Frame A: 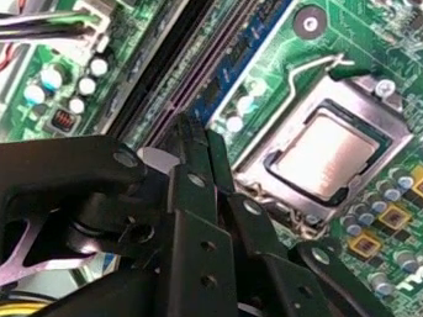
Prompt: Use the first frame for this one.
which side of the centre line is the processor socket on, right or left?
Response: Right

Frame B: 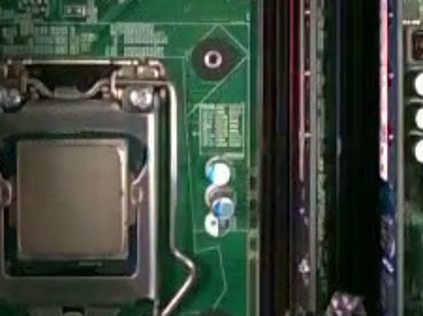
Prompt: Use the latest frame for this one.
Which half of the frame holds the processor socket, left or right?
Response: Left

